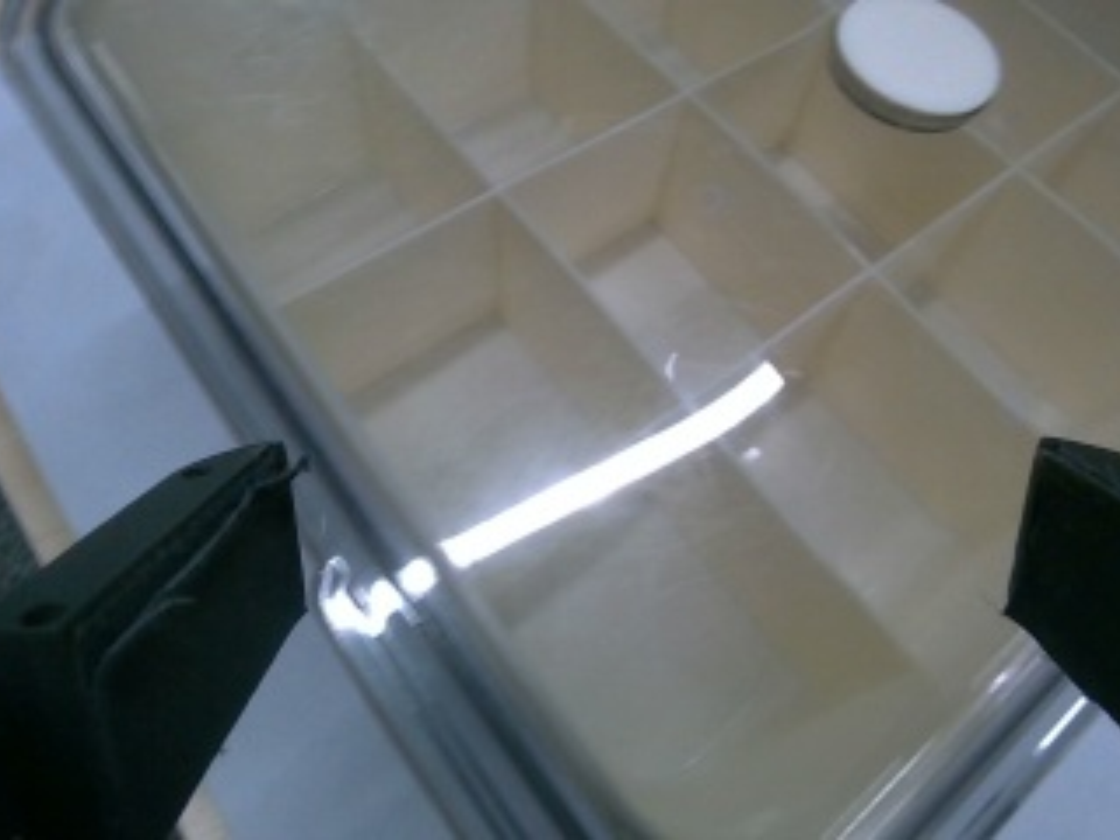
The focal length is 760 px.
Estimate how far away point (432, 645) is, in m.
0.099
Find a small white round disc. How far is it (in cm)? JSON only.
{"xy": [918, 71], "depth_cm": 15.5}
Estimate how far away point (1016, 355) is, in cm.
21.8
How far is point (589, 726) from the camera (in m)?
0.168
